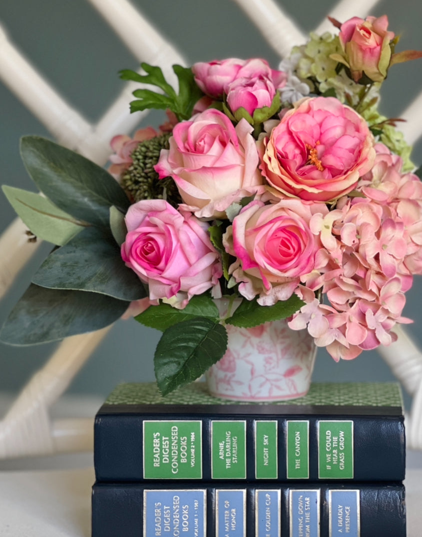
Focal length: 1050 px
Q: Please report the distance between the lens and the spot at (368, 306). No need to be exact.
A: I'd estimate 66 centimetres.
Q: the depth at the pink rose @ (317, 151)? No need to be exact.
A: Roughly 65 centimetres.
Q: how far is it the pink and white chinoiserie pot @ (263, 364) to the spot at (352, 50)
No need to be exact.
A: About 22 centimetres, straight-line.
